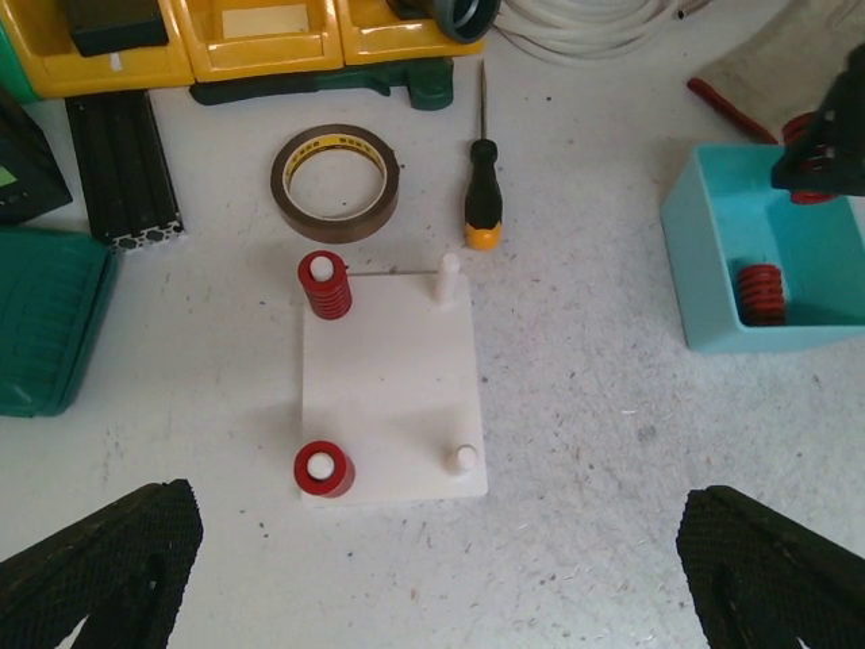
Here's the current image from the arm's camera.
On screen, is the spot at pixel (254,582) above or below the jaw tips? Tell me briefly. The spot at pixel (254,582) appears below the jaw tips in the image.
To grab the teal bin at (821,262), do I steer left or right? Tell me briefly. Right, as far as I can tell.
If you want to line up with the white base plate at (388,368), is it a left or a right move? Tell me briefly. Easy: left.
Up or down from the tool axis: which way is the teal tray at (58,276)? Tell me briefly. Move the gripper down.
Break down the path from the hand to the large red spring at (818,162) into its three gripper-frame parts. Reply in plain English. 22.0 cm right, 2.8 cm up and 25.1 cm forward in the gripper frame.
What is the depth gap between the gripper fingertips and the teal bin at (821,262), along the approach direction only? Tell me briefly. 30.3 cm along the approach axis.
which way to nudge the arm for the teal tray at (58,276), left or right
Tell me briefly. My answer: left.
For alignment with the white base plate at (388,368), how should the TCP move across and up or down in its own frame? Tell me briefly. The gripper should go 3.9 cm left and 10.8 cm down.
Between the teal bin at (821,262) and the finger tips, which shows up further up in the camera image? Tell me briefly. The teal bin at (821,262) is further up in the camera image.
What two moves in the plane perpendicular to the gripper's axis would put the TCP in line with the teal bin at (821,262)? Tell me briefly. Shift 27.9 cm right and 5.0 cm down.
